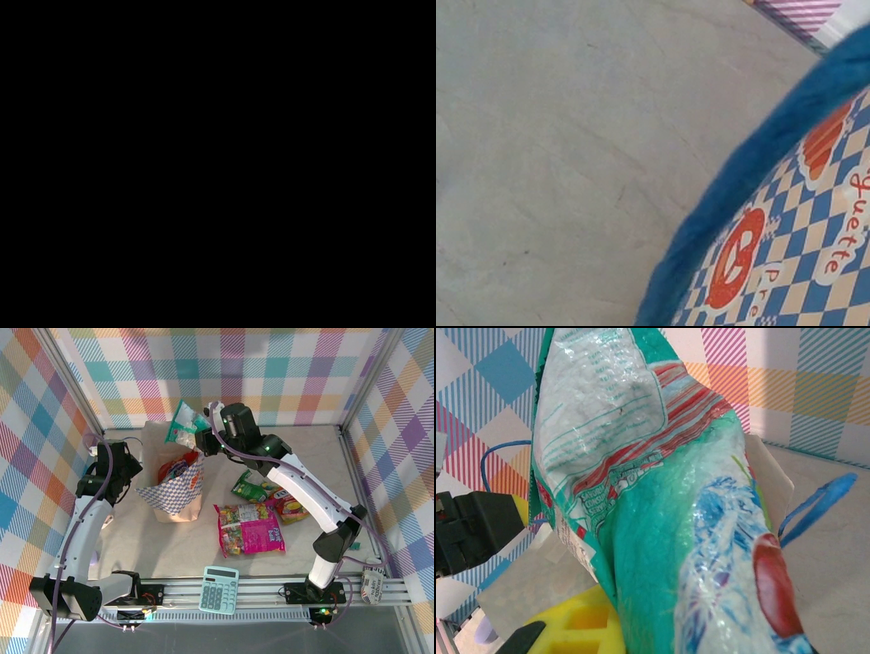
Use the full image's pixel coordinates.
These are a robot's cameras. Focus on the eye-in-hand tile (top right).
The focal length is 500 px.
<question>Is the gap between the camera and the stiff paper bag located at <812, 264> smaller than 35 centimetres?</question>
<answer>Yes</answer>
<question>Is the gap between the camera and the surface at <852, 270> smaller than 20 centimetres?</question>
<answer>Yes</answer>
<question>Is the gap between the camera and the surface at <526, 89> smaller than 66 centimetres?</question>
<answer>Yes</answer>
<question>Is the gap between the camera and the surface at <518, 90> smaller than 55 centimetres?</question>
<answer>Yes</answer>
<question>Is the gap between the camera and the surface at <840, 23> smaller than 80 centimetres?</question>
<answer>Yes</answer>
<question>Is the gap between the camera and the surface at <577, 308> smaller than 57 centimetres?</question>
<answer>Yes</answer>
